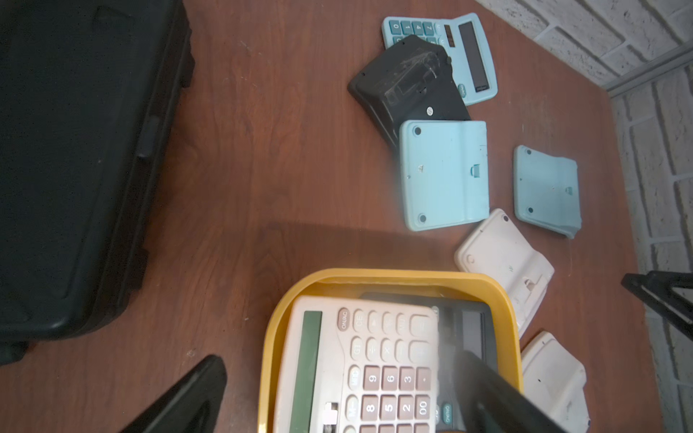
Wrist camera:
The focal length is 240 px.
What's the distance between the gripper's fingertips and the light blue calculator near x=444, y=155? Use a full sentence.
The separation between the fingertips and the light blue calculator near x=444, y=155 measures 10.2 inches.
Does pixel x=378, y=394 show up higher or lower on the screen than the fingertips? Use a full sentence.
Pixel x=378, y=394 is lower in the image.
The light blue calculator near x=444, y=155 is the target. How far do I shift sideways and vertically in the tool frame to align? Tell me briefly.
Shift 4.8 inches to the right and 1.0 inches up.
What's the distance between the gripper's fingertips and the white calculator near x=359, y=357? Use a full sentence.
The separation between the fingertips and the white calculator near x=359, y=357 measures 4.6 inches.
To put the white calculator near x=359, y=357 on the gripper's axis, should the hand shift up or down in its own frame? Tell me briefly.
Move the gripper down.
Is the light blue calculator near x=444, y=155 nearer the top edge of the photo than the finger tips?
Yes.
